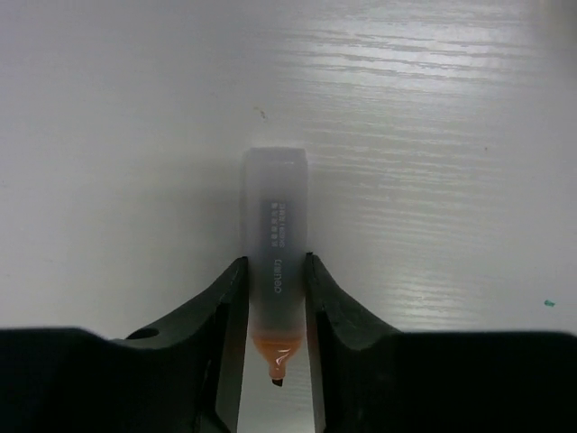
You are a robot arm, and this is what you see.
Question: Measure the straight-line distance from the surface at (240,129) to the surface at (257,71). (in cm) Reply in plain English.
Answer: They're about 2.2 centimeters apart.

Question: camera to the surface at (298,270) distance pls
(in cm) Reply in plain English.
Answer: The camera is 14.0 centimeters from the surface at (298,270).

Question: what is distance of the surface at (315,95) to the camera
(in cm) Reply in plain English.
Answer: Roughly 13.4 centimeters from the viewpoint.

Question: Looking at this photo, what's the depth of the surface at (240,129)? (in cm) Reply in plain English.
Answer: Maybe 14.0 centimeters.

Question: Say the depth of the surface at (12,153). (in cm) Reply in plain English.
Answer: Close to 15.1 centimeters.

